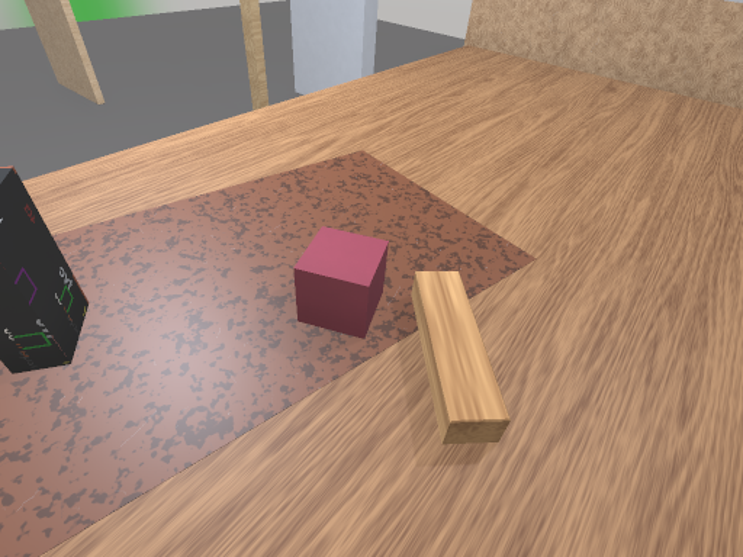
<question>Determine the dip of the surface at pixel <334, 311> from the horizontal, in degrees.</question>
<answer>90°</answer>
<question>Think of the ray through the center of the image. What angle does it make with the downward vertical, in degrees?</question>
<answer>48°</answer>
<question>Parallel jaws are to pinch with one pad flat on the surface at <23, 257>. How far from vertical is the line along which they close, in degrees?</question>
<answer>90°</answer>
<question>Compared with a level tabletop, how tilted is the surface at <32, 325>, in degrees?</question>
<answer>90°</answer>
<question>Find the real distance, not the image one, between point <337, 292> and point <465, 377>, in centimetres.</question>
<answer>9.7 centimetres</answer>
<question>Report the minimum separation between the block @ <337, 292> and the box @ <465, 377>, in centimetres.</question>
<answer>2.3 centimetres</answer>
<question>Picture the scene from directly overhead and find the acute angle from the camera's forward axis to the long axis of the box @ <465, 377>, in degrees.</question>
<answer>7°</answer>
